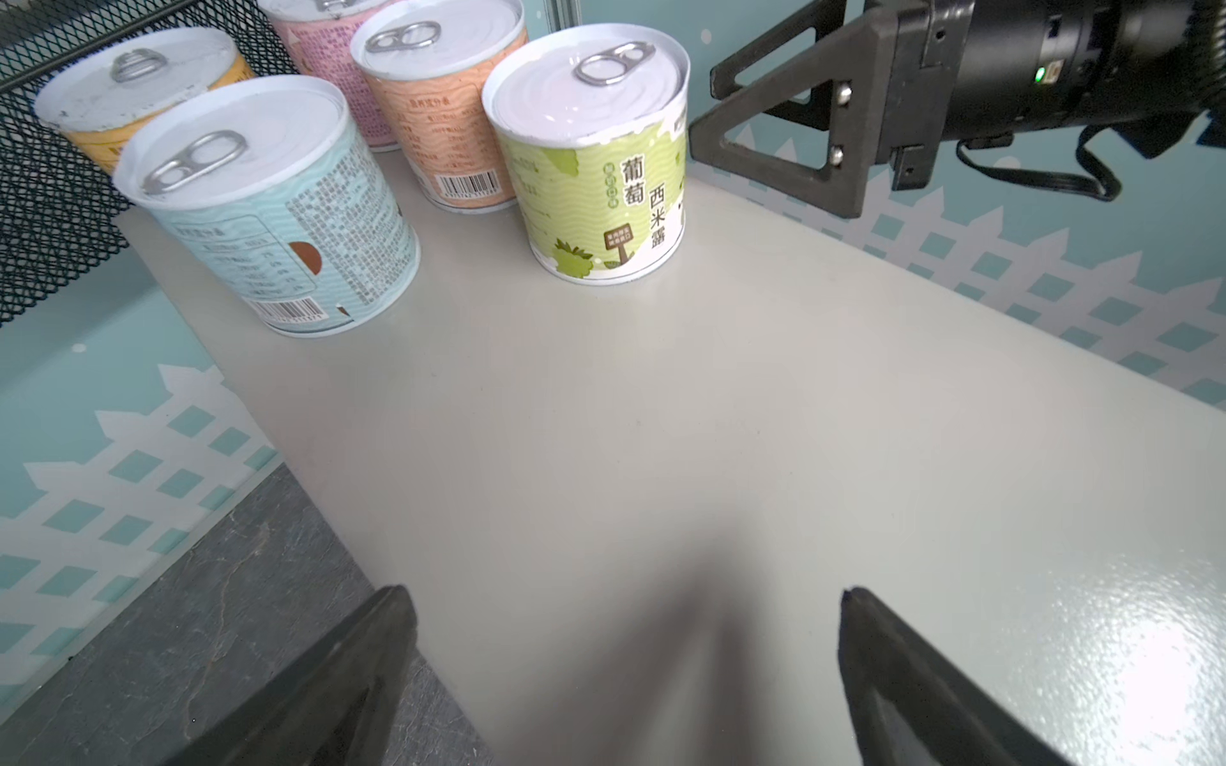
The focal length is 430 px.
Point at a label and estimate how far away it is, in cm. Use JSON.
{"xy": [312, 248], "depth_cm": 15.5}
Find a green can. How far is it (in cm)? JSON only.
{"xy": [585, 97], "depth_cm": 15.0}
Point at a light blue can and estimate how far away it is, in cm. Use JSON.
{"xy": [253, 171], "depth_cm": 14.0}
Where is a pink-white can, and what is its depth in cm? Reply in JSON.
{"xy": [317, 25], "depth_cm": 20.0}
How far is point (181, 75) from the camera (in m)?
0.181
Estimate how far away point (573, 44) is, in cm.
17.0
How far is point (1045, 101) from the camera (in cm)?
17.5
